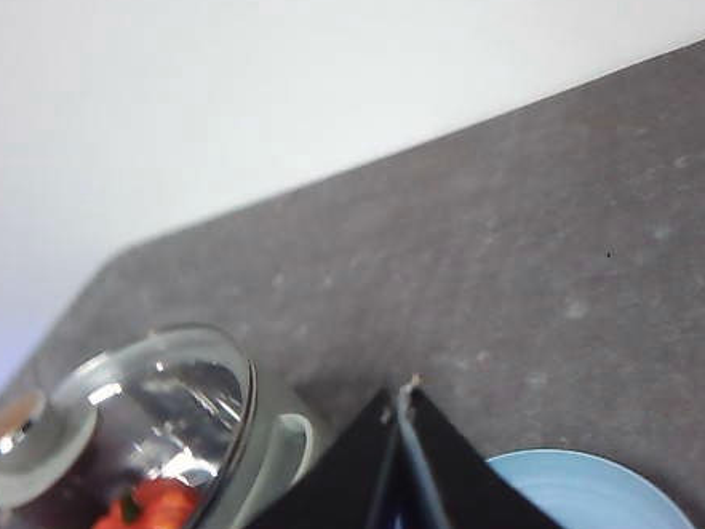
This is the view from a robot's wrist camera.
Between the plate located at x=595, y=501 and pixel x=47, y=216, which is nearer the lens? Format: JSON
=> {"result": "plate located at x=595, y=501"}
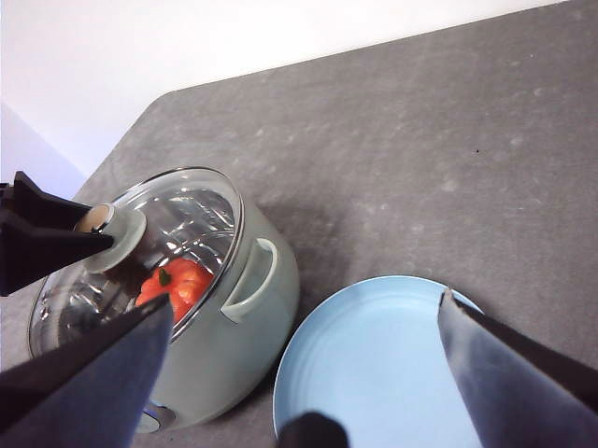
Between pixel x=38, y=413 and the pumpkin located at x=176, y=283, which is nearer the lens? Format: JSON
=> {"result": "pixel x=38, y=413"}
